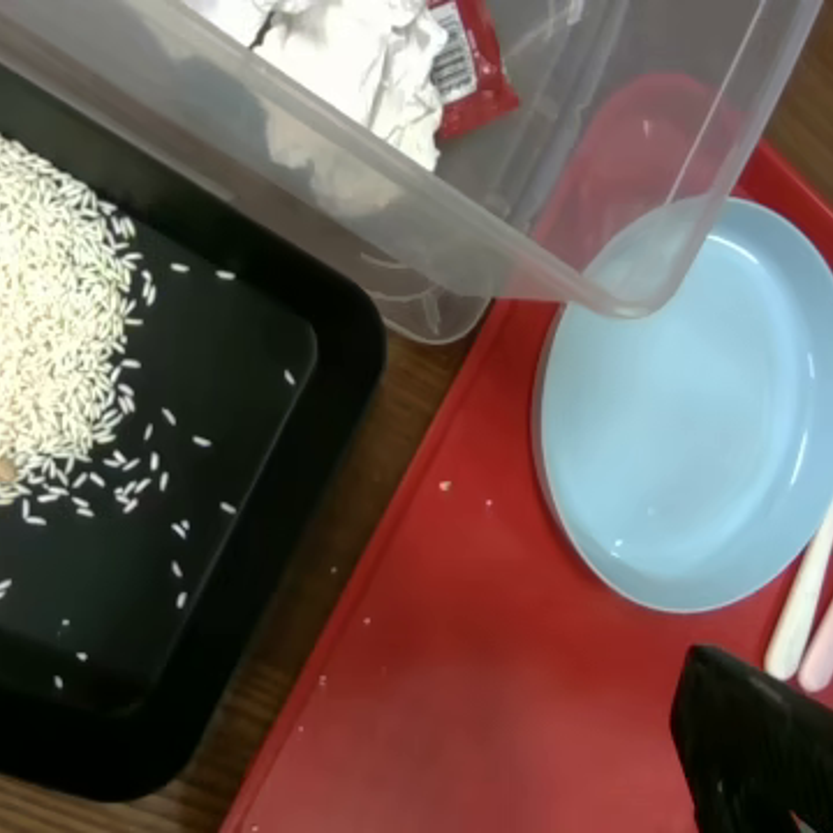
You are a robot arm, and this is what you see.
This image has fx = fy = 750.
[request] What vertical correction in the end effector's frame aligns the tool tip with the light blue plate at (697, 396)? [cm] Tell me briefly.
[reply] Shift 7.3 cm down.
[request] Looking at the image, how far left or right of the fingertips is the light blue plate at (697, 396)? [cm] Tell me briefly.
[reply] 17.9 cm right, roughly.
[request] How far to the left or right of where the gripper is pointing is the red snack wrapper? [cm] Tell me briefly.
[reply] Maybe 6.2 cm right.
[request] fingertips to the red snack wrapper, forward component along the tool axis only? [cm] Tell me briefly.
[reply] 24.3 cm ahead.
